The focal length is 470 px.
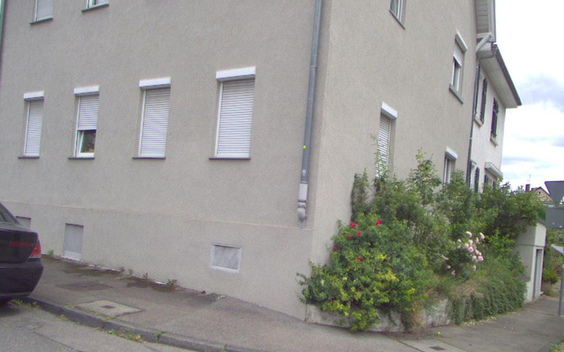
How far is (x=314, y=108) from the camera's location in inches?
267

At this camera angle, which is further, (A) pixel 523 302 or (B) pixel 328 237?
(A) pixel 523 302

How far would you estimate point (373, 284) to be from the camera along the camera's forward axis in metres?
6.47

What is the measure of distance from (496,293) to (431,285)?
4.04 m

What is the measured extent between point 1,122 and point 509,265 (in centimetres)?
1391

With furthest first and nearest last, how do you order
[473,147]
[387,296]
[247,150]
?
1. [473,147]
2. [247,150]
3. [387,296]

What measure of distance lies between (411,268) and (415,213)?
1321 millimetres

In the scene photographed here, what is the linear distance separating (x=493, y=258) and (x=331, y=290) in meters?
8.42

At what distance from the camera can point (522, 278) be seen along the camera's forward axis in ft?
43.9

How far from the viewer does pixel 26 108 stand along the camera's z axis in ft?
37.0

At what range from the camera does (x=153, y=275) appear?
8296 millimetres

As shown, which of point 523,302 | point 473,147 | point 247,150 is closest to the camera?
point 247,150

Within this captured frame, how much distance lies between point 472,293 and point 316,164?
199 inches

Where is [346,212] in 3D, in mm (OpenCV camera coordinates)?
(1024, 554, 7378)

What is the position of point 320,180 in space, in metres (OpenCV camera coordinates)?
(0.56, 0.06, 6.68)

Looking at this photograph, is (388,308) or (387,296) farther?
(388,308)

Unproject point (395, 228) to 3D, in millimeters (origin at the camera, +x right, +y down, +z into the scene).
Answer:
(1784, 790, 7301)

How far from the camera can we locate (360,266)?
661cm

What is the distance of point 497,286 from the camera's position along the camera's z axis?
1096 centimetres

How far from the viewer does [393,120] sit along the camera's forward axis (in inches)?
363

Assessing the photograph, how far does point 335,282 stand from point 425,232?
9.19ft

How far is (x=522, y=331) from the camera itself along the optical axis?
8.83 metres

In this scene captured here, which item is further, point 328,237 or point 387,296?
point 328,237
